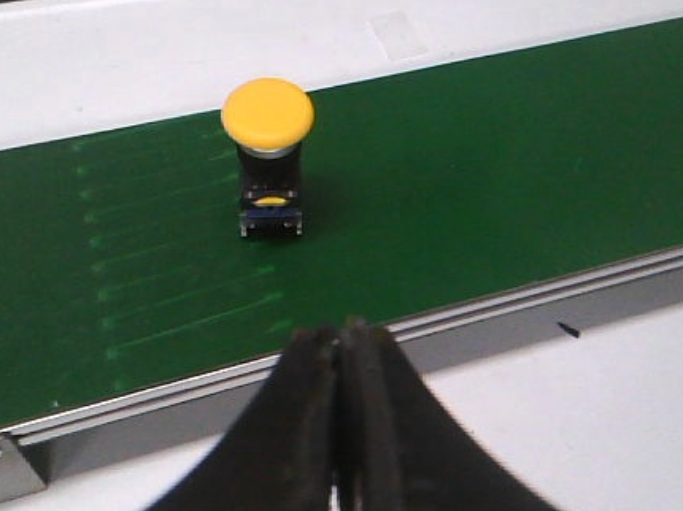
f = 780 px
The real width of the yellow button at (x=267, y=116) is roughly thirty-seven millimetres.
